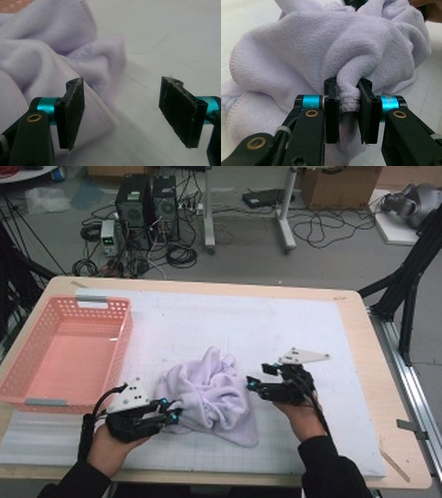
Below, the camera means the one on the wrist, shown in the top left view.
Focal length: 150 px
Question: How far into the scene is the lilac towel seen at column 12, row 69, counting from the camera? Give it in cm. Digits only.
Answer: 12.3

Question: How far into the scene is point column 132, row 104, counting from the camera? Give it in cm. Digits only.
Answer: 16.6

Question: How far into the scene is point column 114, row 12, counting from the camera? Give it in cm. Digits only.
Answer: 30.3

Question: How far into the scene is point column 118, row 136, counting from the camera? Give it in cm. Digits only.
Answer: 14.6

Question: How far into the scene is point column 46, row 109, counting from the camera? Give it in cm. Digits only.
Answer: 7.6

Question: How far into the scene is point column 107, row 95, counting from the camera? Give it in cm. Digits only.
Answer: 17.0

